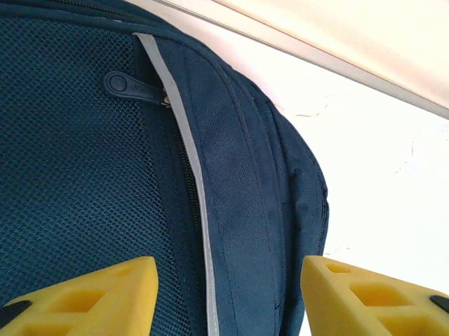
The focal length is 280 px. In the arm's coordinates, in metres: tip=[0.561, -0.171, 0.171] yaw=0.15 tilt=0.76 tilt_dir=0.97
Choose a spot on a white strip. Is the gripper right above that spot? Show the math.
White strip: pixel (149, 42)
Where the gripper would land: (172, 245)
Gap right in the image ≈ -0.012 m
Gap up in the image ≈ 0.103 m
Image right, in the arm's axes = (cos(yaw), sin(yaw)) = (cos(0.15), sin(0.15)) = (0.989, 0.149)
Image up, in the arm's axes = (-sin(yaw), cos(yaw)) = (-0.149, 0.989)
Move = gap right · image right + gap up · image up = -0.012 · (0.989, 0.149) + 0.103 · (-0.149, 0.989) = (-0.027, 0.100) m
Goal = tip + move = (0.561, -0.171) + (-0.027, 0.100) = (0.534, -0.071) m
Length of the move = √((-0.027)² + 0.100²) = 0.104 m
Lined up (within 0.02 m)? 0.104 ≥ 0.02, so no
